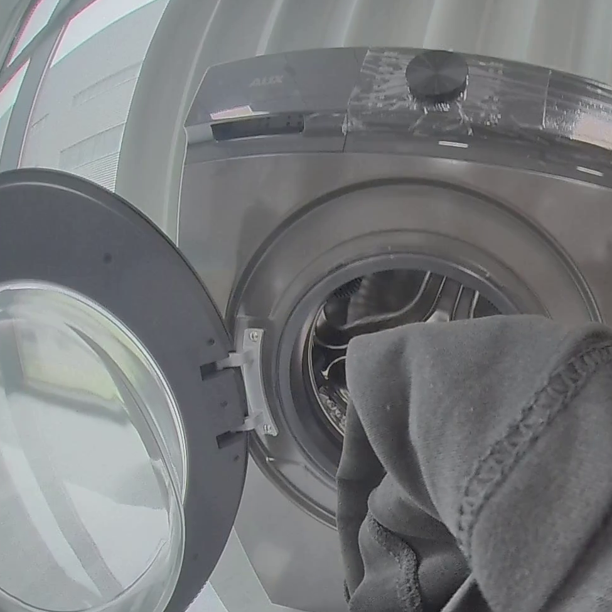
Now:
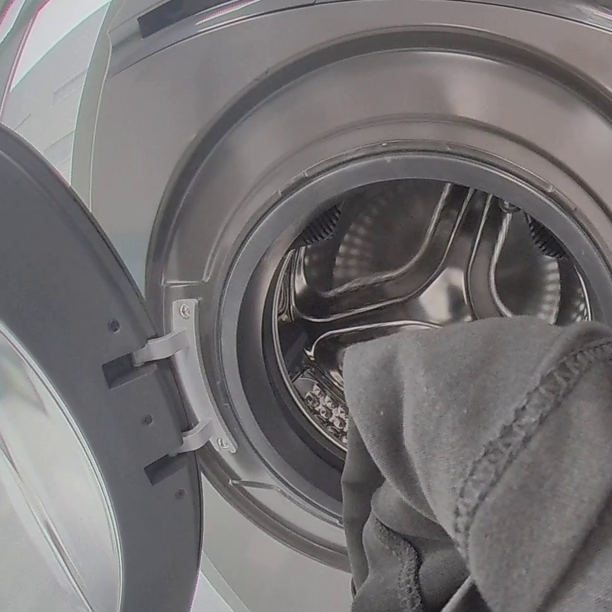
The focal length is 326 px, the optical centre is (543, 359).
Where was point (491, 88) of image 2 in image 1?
[452, 213]
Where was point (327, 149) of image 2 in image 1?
[356, 247]
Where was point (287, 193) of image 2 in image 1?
[331, 271]
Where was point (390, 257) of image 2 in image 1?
[393, 301]
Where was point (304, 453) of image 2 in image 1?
[325, 441]
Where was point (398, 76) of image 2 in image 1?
[397, 205]
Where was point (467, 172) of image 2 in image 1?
[439, 265]
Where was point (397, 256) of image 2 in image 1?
[398, 301]
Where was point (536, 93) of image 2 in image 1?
[479, 216]
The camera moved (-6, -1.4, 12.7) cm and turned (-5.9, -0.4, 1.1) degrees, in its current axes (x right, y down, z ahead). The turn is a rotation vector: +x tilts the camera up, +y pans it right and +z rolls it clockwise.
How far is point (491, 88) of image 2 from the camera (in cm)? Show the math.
Same point in image 1: (452, 213)
Lens distortion: too large to triangulate
Estimated depth: about 15.5 cm
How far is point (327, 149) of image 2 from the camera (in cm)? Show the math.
Same point in image 1: (356, 247)
Lens distortion: too large to triangulate
Estimated depth: about 15.0 cm
